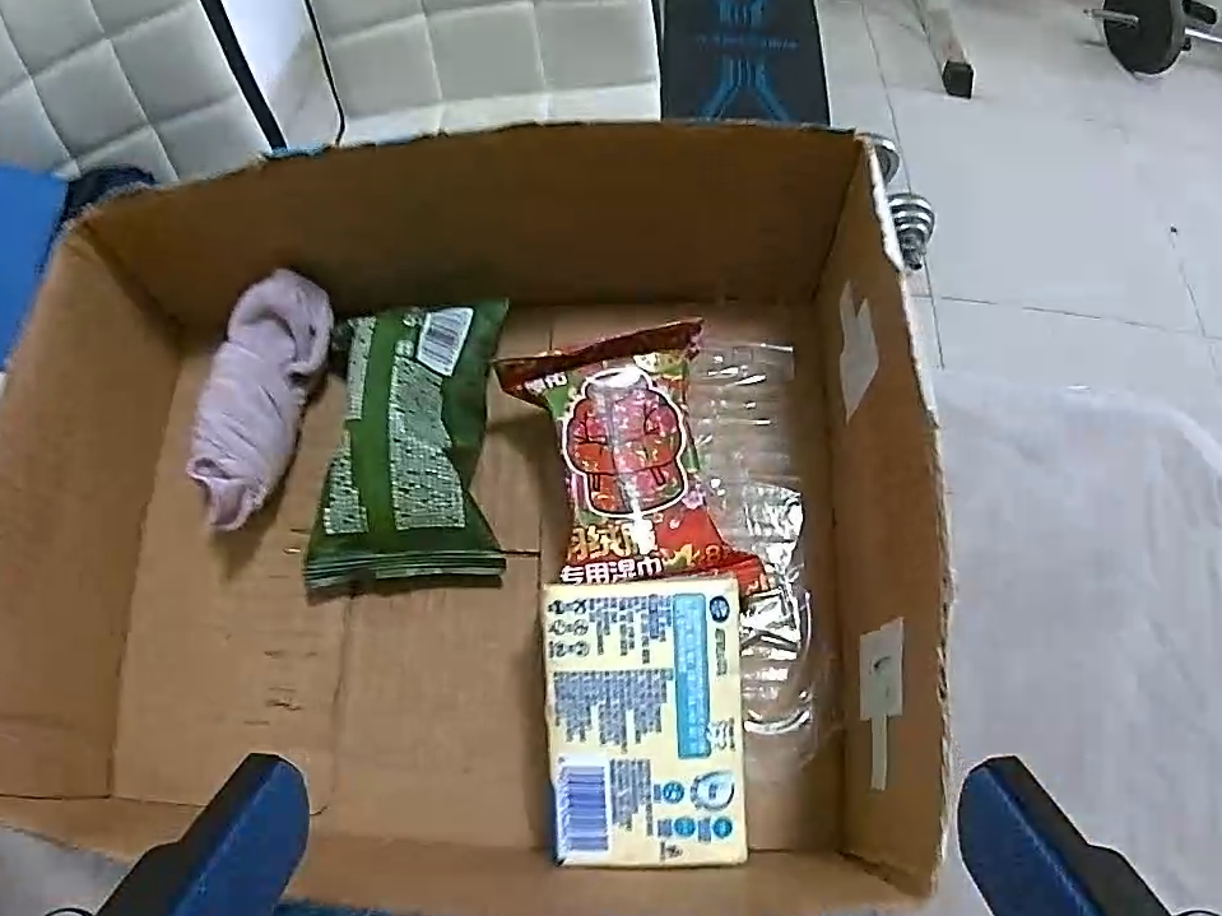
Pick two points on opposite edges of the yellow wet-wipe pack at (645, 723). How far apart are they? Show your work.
Physical span: about 5.8 cm
Endpoints: (547, 727), (743, 721)
Span in pixels = sqrt((743 - 547)^2 + (727 - 721)^2) = 196 px
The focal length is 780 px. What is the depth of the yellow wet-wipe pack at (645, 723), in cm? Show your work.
Distance = focal length * physical span / span in pixels = 780 * 5.8 / 196 = 23.1 cm
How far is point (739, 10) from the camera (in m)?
1.171
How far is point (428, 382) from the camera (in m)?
0.284
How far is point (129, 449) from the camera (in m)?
0.300
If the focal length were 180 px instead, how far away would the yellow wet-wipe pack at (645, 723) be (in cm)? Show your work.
Distance = focal length * physical span / span in pixels = 180 * 5.8 / 196 = 5.3 cm
